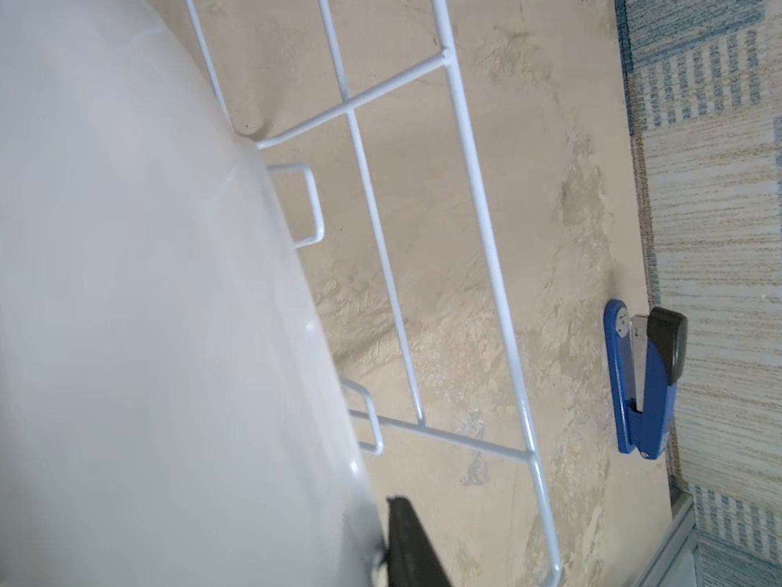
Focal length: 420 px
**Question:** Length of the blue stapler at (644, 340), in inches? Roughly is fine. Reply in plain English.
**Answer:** Measured along its longest side, the blue stapler at (644, 340) is about 5 in.

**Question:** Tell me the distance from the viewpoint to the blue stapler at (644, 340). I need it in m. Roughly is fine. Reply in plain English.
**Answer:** The distance between the lens and the blue stapler at (644, 340) is 0.41 m.

